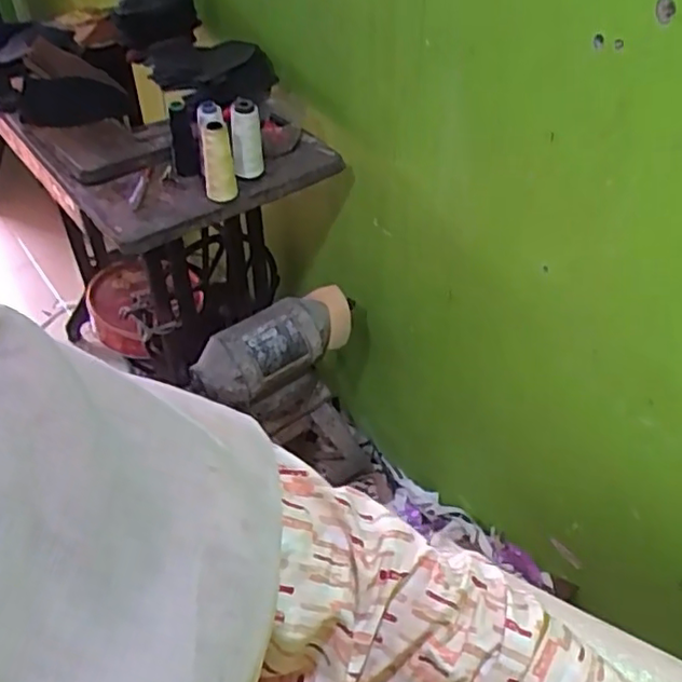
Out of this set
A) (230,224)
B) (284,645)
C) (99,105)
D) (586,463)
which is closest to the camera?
(284,645)

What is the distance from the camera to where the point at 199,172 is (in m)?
1.103

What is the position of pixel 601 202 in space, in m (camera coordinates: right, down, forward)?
(0.324, -0.173, 0.855)

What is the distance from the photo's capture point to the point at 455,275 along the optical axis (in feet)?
3.776

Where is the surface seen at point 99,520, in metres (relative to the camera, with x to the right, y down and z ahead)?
(-0.083, 0.062, 0.237)

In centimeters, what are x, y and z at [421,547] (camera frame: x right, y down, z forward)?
(4.0, 10.2, 34.0)

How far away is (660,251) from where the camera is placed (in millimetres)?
810

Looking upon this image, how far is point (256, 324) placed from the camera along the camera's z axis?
1.165m

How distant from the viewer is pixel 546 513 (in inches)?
45.79

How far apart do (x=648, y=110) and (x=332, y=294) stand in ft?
2.094

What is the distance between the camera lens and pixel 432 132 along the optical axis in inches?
41.83

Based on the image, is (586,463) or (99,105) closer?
(586,463)

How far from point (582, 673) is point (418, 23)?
85.1cm

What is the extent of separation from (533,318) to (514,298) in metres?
0.043

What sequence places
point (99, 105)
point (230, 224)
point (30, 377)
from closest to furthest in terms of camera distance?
1. point (30, 377)
2. point (99, 105)
3. point (230, 224)

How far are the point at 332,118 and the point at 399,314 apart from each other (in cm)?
38.2

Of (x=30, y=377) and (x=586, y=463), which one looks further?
(x=586, y=463)

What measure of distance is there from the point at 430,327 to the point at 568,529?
0.416 meters

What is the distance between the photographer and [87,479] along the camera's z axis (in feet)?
0.782

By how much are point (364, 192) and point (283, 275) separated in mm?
345

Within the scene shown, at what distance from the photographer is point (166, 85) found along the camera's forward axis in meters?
1.280

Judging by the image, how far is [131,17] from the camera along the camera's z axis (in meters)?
1.329

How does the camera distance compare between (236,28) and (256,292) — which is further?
(256,292)
